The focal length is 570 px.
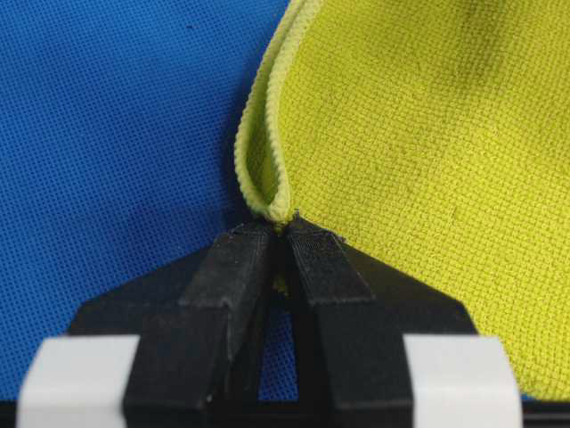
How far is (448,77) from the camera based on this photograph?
0.167 m

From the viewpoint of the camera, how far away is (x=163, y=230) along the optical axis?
140 mm

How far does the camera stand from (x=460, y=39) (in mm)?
168

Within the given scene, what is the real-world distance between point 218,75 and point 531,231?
0.318ft

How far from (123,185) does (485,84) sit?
0.350 ft

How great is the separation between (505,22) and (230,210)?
3.86 inches

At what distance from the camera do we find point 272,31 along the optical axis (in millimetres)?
170

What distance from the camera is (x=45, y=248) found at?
0.454 ft

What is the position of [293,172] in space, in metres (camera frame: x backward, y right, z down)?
(-0.162, 0.005, -0.011)

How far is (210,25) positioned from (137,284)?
0.312 feet

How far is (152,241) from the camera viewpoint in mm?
140

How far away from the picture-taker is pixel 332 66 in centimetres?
16.9

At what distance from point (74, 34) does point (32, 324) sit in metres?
0.080

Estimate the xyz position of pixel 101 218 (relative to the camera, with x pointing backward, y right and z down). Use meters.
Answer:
(-0.141, -0.043, 0.002)

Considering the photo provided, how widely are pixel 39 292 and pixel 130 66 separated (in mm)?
65

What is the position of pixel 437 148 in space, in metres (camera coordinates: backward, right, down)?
(-0.162, 0.047, -0.018)

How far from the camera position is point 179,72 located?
15.4 cm

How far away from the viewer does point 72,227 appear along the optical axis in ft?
0.459
